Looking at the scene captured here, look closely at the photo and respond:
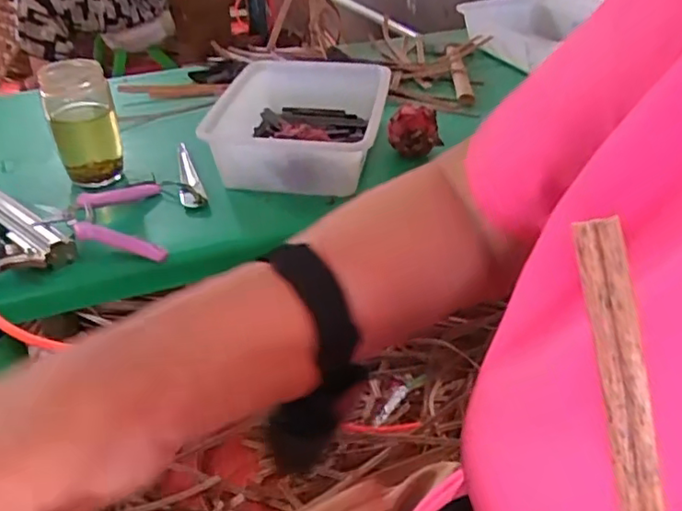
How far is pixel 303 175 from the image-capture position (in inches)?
28.54

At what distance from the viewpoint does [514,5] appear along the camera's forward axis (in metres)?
1.310

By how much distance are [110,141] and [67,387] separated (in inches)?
23.44

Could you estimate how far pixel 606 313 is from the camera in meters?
0.151

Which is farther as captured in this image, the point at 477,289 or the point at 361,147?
the point at 361,147

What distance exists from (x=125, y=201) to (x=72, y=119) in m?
0.111

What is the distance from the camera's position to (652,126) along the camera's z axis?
196 mm

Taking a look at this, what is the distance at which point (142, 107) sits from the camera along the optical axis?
0.999 metres

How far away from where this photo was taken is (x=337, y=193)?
29.25 inches

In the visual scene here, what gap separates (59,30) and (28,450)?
2252mm

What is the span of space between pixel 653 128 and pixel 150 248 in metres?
0.516

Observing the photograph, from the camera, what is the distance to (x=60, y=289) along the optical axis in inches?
23.86

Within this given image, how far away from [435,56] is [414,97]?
0.189 meters

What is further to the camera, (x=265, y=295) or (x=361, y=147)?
(x=361, y=147)

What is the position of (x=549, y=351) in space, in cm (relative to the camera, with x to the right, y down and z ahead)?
(7.5, 3.4, 22.2)

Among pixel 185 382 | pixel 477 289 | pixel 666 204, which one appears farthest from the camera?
pixel 477 289

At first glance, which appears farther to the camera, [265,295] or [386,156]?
[386,156]

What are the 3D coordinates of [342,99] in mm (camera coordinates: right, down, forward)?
(2, -245, 960)

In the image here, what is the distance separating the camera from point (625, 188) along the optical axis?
206 mm

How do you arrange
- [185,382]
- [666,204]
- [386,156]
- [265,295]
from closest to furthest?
1. [666,204]
2. [185,382]
3. [265,295]
4. [386,156]

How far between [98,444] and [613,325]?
16.5 cm

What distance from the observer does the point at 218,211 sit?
70.0 cm

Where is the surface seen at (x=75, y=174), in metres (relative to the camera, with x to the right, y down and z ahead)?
(-0.324, -0.099, 0.731)
